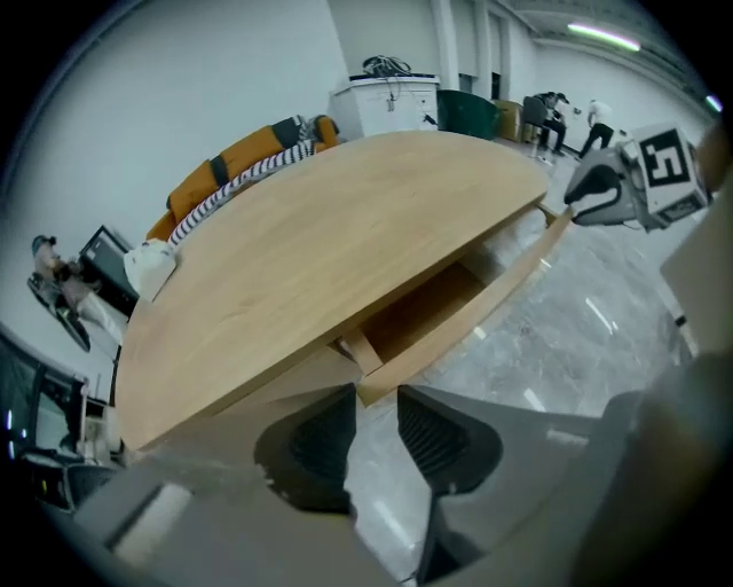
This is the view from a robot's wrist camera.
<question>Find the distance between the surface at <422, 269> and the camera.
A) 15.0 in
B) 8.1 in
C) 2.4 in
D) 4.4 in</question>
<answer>D</answer>
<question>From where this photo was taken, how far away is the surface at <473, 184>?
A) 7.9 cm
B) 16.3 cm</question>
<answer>B</answer>
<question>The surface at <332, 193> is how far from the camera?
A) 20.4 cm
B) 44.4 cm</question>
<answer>A</answer>
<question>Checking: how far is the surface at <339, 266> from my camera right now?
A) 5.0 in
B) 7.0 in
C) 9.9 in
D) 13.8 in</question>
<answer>A</answer>
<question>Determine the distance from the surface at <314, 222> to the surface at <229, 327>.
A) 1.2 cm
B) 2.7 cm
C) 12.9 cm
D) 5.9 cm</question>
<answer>C</answer>
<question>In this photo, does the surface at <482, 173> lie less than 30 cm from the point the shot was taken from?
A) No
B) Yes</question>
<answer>B</answer>
